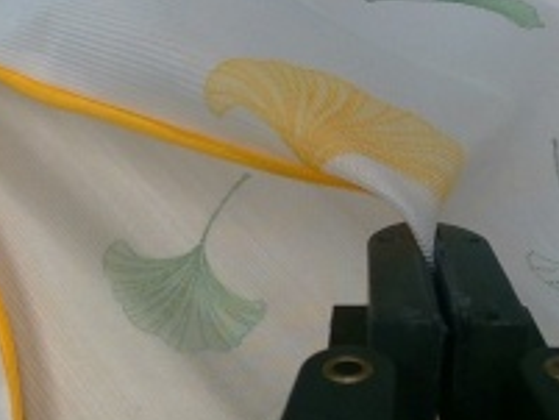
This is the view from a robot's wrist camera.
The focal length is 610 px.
the depth at the surface at <332, 368> (cm)? Answer: 7.4cm
Guess how far the surface at <424, 134> is from the lens. Answer in cm. Answer: 20.3cm
What depth would a depth sensor at the camera report for the surface at <415, 140> (cm)? Answer: 20.0cm
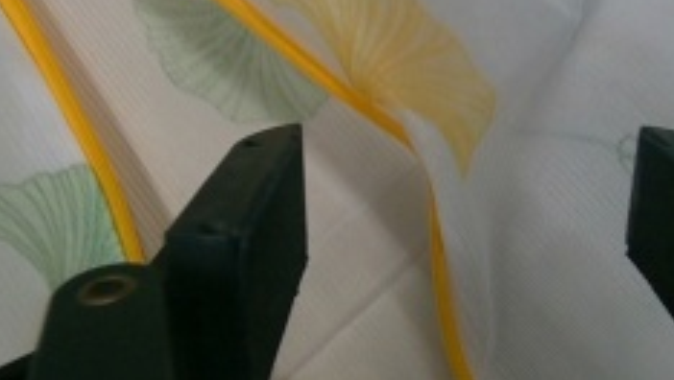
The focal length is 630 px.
the depth at the surface at <324, 372> (cm)? Answer: 13.2cm
Guess how far the surface at <76, 154> is from the lens. Answer in cm. Answer: 14.6cm
What depth would a depth sensor at the camera report for the surface at <528, 125> (cm)? Answer: 13.2cm
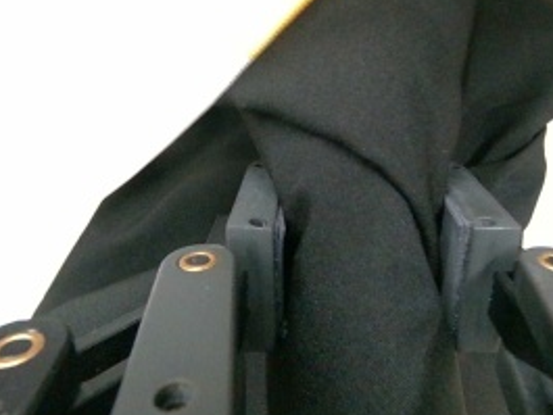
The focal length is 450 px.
the depth at the surface at <537, 74> (cm)? Answer: 14.1cm
Guess how far the surface at <326, 78> is from the lens. Answer in cm. Answer: 9.2cm
What depth would a depth sensor at the camera report for the surface at <324, 53> (cm)? Answer: 9.4cm
